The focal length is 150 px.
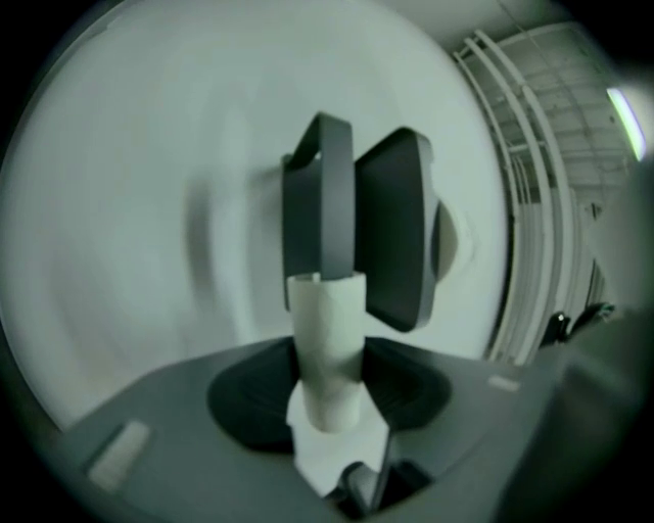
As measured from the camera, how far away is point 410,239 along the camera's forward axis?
3.92 inches

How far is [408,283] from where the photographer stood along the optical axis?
102mm

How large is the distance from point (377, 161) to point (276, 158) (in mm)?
98

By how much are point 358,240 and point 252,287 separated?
11.5 centimetres

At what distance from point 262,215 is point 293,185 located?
0.140ft

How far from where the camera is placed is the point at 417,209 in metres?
0.09

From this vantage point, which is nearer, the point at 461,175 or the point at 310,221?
the point at 310,221

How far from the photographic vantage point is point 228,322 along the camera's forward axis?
129 mm

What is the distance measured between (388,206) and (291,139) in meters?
0.12

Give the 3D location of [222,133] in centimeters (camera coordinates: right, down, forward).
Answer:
(-10.4, -12.5, 10.7)

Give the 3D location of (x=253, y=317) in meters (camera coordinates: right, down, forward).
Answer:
(-0.075, 0.056, 0.140)

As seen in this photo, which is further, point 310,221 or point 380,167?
point 310,221

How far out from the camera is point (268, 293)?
0.14 metres

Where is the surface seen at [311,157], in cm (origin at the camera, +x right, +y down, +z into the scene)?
(-1.6, -9.3, 12.3)

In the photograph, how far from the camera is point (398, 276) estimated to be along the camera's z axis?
11.1cm

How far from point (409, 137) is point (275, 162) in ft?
0.40

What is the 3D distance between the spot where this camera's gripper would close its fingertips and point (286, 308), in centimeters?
6.6

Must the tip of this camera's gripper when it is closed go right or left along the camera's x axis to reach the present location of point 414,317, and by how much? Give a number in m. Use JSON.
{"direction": "right", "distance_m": 0.052}

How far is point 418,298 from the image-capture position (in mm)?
94

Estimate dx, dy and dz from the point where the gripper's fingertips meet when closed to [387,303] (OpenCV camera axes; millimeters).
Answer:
(41, -17, 11)

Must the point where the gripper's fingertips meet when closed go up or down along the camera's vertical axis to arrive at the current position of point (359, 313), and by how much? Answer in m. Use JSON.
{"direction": "up", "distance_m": 0.026}

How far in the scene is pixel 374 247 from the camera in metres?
0.14

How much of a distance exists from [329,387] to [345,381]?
0.01m

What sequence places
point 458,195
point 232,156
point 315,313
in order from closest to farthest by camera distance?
point 315,313 < point 232,156 < point 458,195

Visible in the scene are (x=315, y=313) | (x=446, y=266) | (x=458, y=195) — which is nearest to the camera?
(x=315, y=313)

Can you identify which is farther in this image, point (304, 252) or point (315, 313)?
point (304, 252)

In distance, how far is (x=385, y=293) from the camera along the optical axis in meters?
0.12
